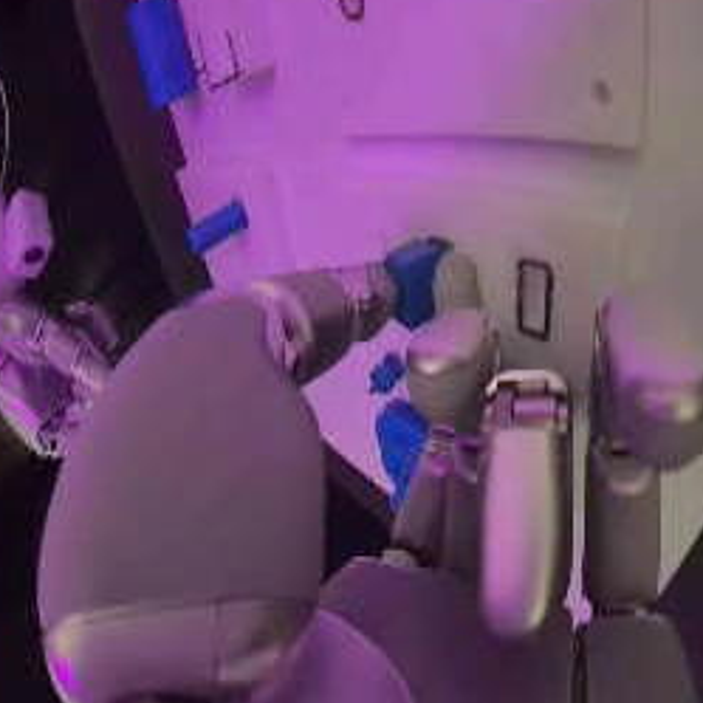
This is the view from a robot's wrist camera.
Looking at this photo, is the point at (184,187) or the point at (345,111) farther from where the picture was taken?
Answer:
The point at (184,187).
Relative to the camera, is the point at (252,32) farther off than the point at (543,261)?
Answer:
Yes.
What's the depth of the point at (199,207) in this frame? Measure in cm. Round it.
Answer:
About 27 centimetres.
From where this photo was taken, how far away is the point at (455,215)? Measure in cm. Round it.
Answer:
About 13 centimetres.
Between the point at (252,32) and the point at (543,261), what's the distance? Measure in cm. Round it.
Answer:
About 14 centimetres.
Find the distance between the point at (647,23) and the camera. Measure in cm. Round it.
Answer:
About 7 centimetres.
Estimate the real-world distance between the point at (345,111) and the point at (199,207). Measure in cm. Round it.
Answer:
About 18 centimetres.
